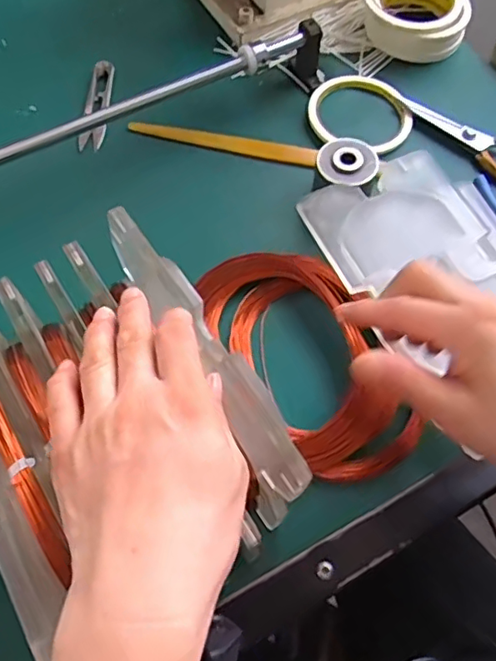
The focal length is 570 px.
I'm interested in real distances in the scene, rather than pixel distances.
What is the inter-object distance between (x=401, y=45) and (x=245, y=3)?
159 millimetres

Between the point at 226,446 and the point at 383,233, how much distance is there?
0.242 metres

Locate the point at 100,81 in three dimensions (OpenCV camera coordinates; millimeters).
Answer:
(-140, -236, 541)

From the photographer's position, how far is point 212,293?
428 mm

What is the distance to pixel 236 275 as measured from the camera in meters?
0.432

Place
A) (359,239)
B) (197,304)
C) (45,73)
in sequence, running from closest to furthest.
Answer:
(197,304), (359,239), (45,73)

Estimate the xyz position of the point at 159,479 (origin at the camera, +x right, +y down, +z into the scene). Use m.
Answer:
(-0.033, 0.057, 0.218)

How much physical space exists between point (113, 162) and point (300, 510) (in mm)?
338

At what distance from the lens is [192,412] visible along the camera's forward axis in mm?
236

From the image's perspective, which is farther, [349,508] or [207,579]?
[349,508]

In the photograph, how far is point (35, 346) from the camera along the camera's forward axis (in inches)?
11.71

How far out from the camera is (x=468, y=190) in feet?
1.471

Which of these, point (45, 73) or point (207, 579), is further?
point (45, 73)

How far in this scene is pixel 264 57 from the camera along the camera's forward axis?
1.584 feet

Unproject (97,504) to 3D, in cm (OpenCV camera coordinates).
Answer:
(-5.8, 6.7, 22.1)

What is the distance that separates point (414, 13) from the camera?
594mm

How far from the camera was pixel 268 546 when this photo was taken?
1.165ft

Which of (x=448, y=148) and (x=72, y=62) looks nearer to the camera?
(x=448, y=148)

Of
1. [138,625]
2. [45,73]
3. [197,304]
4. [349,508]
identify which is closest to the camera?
[138,625]

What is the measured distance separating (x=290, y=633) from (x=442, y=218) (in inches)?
18.06

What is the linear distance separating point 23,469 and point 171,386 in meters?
0.092

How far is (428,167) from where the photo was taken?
43.9 cm

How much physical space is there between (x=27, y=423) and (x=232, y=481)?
0.383ft
